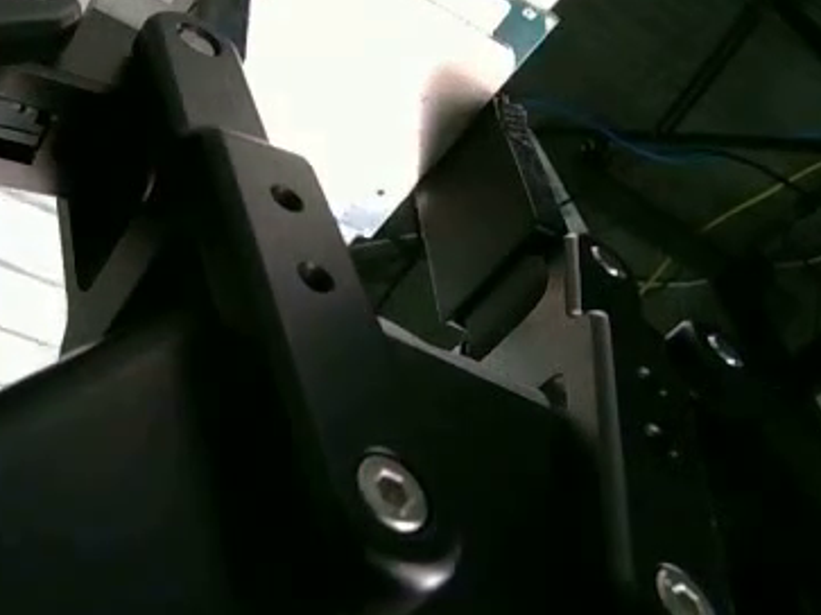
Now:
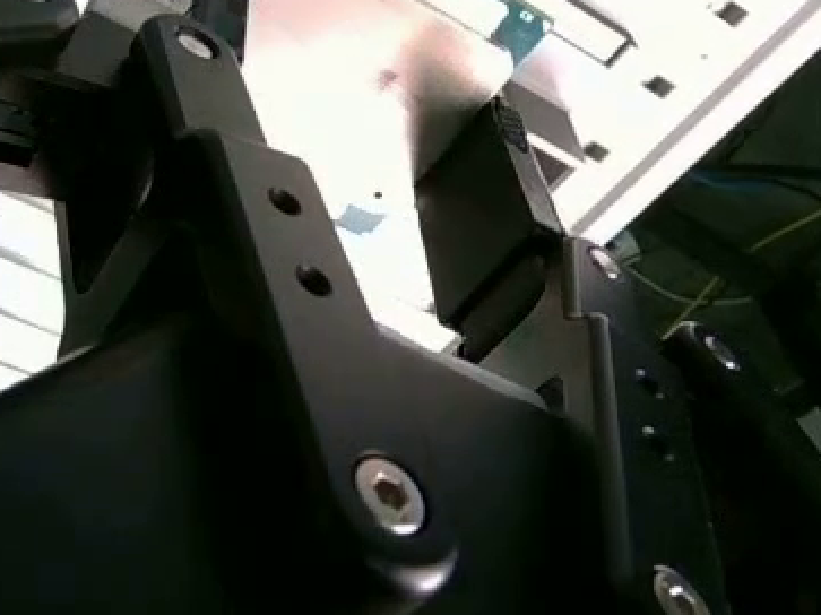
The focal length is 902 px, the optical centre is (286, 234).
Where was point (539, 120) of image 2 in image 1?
hidden
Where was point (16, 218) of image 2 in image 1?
out of view
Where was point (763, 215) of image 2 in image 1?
[714, 193]
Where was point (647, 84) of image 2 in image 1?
out of view
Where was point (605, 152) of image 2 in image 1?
hidden
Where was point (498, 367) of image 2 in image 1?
on the gripper
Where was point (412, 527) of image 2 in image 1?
on the gripper
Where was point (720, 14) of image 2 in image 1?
out of view
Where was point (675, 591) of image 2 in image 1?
on the gripper
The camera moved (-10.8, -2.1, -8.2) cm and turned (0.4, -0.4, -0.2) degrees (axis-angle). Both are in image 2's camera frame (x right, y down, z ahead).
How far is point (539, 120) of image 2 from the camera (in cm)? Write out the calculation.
Same point in image 1: hidden, so can't triangulate
Depth by eye ~ 35.9 cm
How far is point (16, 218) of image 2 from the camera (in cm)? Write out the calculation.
Same point in image 1: out of view, so can't triangulate
Depth by eye ~ 43.3 cm
